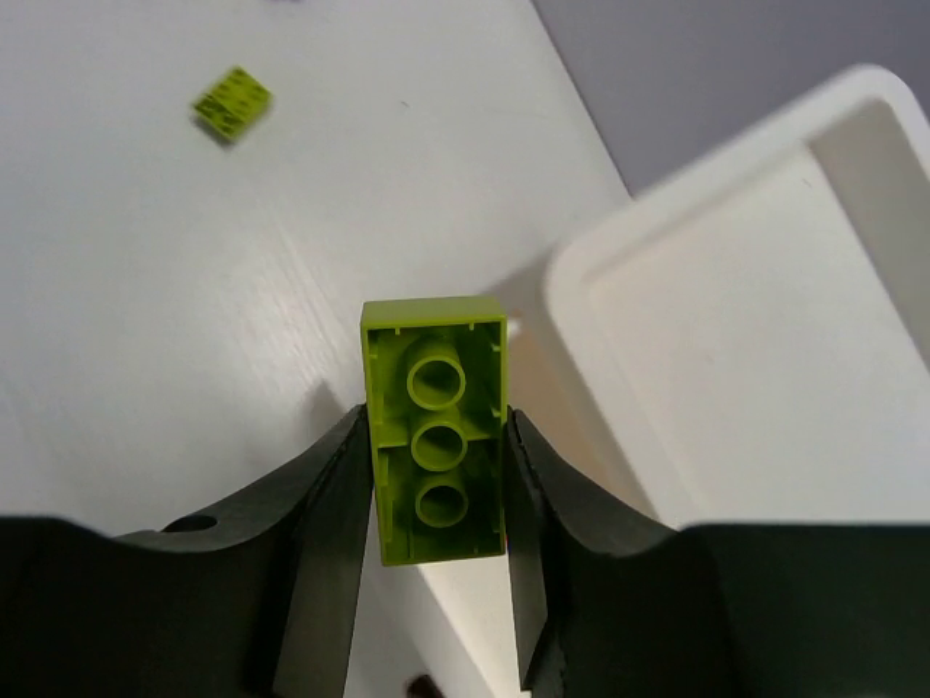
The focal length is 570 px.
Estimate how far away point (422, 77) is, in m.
0.473
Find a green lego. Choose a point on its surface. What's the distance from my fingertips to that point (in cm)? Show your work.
Where the fingertips would meet: at (441, 421), depth ≈ 14.9 cm
Green lego: at (433, 352), depth ≈ 13.2 cm
Ahead = object depth − fingertip depth = 13.2 − 14.9 = -1.7 cm
Right of the fingertips ≈ -0.1 cm
Down from the fingertips ≈ -1.8 cm
Distance = √(ahead² + right² + down²) = √((-1.7)² + (-0.1)² + (-1.8)²) = 2.5 cm
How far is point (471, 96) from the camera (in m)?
0.487
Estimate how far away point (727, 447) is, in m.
0.230
